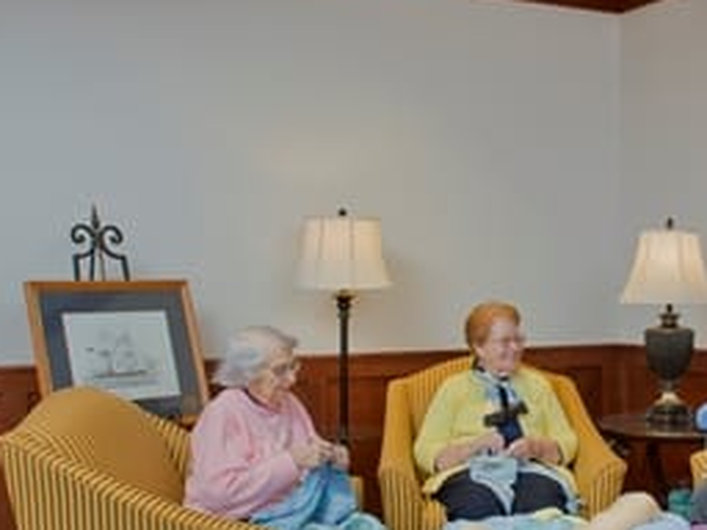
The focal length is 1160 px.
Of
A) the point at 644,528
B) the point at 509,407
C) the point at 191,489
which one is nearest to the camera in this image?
the point at 644,528

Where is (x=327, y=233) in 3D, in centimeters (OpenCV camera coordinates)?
(-9, -12, 466)

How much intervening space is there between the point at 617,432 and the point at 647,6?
222 centimetres

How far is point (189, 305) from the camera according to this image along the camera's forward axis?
4.79 meters

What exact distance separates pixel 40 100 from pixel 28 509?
7.07ft

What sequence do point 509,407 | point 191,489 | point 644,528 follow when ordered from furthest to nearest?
point 509,407 → point 191,489 → point 644,528

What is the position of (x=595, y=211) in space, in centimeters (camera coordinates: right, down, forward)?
(118, -27, 560)

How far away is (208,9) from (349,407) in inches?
69.9

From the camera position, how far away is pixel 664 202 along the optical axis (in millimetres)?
5314

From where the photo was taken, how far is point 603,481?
3.93m

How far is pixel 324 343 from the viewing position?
5.17 meters

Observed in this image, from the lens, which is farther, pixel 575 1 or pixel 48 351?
pixel 575 1

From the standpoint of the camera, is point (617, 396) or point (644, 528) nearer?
point (644, 528)

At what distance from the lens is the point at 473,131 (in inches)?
213

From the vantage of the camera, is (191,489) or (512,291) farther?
(512,291)

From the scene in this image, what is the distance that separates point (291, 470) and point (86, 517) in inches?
22.5

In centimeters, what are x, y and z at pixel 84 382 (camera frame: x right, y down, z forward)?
(-98, 44, 456)

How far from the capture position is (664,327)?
4.58 meters

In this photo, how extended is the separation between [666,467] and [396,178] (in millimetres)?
1801

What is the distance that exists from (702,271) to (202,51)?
2.26 metres

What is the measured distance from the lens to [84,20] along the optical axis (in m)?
4.86

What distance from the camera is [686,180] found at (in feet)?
17.0

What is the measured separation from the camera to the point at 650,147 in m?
5.42
